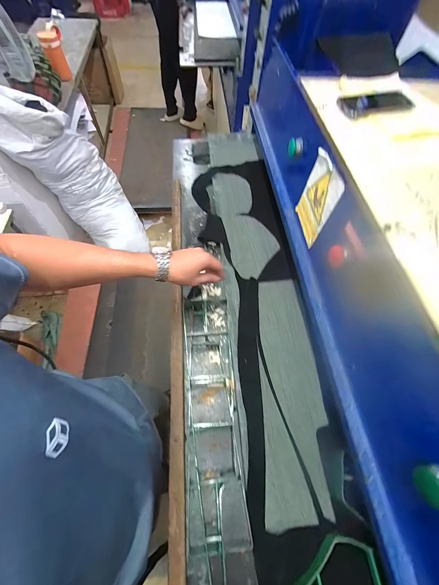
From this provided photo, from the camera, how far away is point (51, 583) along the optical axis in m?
0.181

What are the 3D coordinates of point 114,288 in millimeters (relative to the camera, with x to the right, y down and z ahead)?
(-708, -27, 1682)

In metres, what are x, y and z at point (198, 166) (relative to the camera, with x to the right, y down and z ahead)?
(-0.077, -0.474, 0.937)

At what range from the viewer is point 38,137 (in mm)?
1150

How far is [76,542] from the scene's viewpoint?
21.4cm

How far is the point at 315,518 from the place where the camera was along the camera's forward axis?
1.402 feet

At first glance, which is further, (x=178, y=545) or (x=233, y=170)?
(x=233, y=170)

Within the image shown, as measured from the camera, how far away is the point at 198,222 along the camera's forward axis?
0.797 metres

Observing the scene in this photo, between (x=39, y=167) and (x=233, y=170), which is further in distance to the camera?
(x=39, y=167)

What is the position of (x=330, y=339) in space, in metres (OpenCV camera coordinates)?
(0.220, 0.093, 0.495)

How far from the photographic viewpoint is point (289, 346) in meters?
0.580

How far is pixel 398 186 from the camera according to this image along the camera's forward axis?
44.8 cm

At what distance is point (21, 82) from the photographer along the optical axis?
4.864 ft

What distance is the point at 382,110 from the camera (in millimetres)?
557

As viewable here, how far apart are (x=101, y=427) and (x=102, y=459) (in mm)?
33

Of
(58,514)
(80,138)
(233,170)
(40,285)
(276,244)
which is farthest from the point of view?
(80,138)

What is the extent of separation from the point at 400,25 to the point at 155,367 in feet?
5.655

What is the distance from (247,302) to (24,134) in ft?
4.125

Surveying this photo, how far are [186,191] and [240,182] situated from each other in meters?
0.190

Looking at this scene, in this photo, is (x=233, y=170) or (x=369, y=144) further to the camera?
(x=233, y=170)

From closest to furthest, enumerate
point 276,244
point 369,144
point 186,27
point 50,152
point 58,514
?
point 58,514, point 369,144, point 276,244, point 50,152, point 186,27

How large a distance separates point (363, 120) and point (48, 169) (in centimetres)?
140.9

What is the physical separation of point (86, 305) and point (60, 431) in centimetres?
154.4
